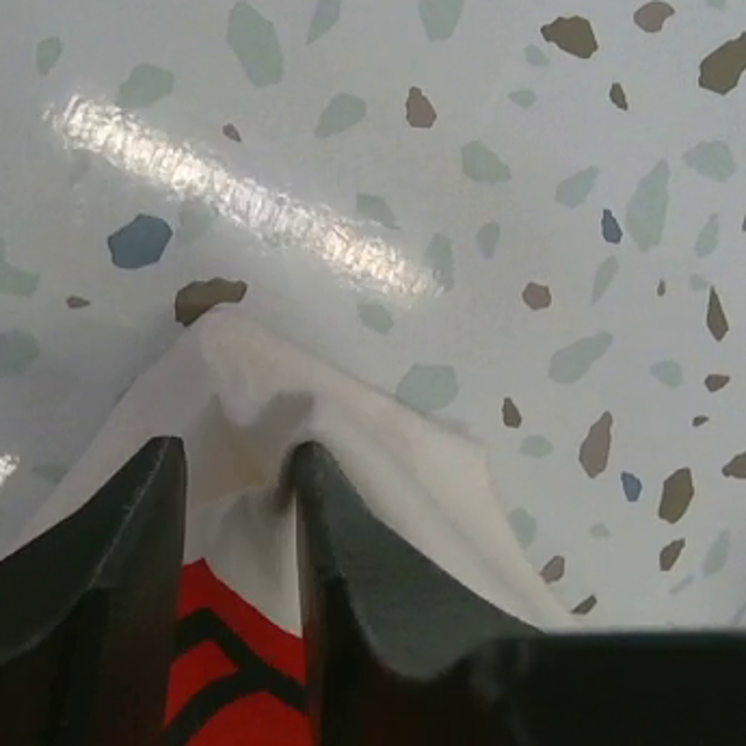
The white fabric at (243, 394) lies ahead of the gripper tips, along the gripper axis, by 4.4cm.
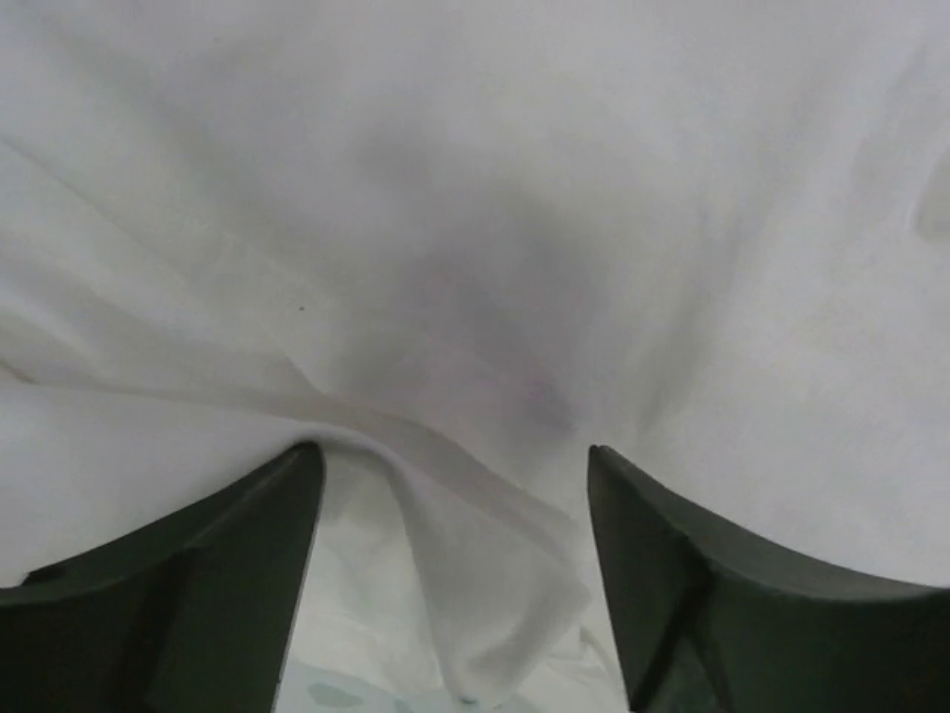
The fabric at (502, 236) lies ahead of the gripper tips, along the gripper axis, by 4.8cm.
